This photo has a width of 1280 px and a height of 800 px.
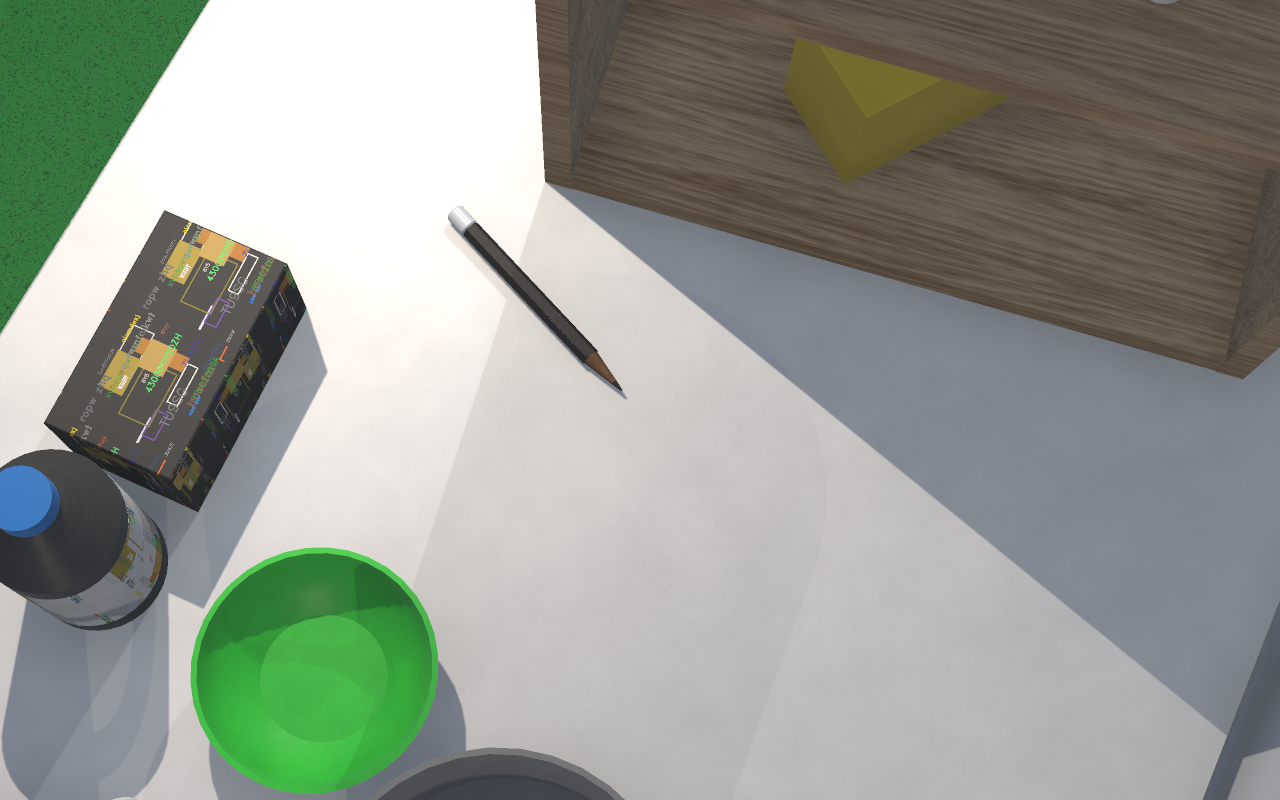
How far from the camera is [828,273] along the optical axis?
1.019m

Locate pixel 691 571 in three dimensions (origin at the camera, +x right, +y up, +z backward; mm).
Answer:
(27, -90, -969)

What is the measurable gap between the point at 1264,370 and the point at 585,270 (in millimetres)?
376

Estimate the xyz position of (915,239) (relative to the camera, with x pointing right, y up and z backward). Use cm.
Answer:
(15.1, 8.8, -100.9)

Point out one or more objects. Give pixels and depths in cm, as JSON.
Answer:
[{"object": "pencil", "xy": [530, 292], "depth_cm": 100.0}, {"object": "box", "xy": [179, 360], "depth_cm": 92.1}]

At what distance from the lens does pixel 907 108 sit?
37.63 inches

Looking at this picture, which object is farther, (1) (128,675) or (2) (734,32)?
(2) (734,32)

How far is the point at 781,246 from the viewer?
1020mm

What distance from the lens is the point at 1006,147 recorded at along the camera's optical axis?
3.369 feet

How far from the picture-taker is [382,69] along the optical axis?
1047 millimetres

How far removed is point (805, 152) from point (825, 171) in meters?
0.016

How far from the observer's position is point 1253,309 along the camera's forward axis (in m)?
0.967

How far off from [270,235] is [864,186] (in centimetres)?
32.9

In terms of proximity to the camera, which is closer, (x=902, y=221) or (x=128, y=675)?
(x=128, y=675)

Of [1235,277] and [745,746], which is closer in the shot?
[745,746]

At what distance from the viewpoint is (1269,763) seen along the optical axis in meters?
0.914

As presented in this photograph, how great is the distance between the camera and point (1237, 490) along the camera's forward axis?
0.989 meters

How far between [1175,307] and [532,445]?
0.357m
